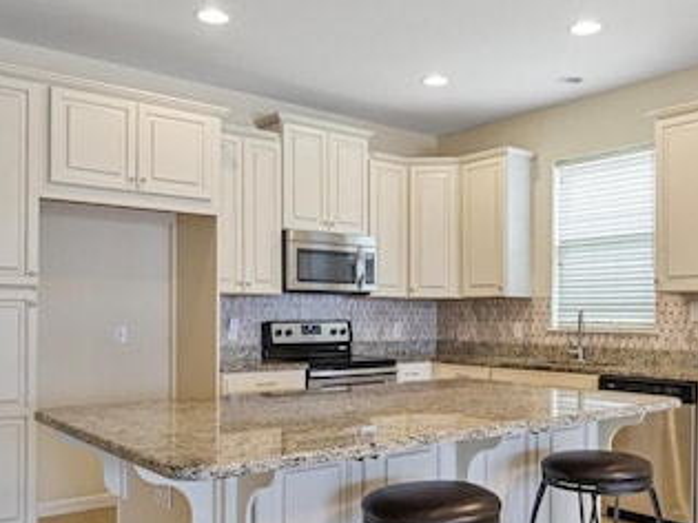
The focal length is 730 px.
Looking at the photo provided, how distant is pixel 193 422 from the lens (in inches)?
83.7

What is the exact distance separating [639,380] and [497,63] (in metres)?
2.06

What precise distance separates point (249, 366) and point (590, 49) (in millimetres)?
2768

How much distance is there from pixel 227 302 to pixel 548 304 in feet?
7.53

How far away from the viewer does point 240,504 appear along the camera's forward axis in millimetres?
1868

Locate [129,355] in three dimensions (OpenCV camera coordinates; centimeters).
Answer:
(-137, 61, 477)

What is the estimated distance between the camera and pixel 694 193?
402cm

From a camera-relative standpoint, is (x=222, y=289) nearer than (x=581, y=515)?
No

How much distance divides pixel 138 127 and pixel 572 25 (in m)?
2.40

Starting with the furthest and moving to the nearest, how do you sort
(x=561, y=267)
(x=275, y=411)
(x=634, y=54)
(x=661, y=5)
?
1. (x=561, y=267)
2. (x=634, y=54)
3. (x=661, y=5)
4. (x=275, y=411)

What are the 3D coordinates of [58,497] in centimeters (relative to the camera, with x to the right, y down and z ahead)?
(-170, 140, 444)

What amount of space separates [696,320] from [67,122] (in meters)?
3.72

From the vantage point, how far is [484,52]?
427 centimetres

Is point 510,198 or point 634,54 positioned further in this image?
point 510,198

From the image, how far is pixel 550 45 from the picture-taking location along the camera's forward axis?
13.5 feet

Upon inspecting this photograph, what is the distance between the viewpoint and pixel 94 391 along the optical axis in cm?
461

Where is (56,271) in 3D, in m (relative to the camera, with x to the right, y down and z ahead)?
(-1.70, 0.07, 4.52)

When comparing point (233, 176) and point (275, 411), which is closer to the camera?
point (275, 411)

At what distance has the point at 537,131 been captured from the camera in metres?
5.42

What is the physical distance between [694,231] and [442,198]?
2073 mm

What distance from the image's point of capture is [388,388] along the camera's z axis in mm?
2894

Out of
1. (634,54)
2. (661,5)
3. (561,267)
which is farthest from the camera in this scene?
(561,267)

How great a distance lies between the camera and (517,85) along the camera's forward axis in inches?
191
